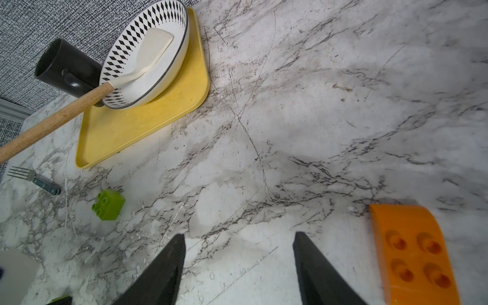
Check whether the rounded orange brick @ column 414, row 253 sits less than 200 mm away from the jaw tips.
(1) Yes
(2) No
(1)
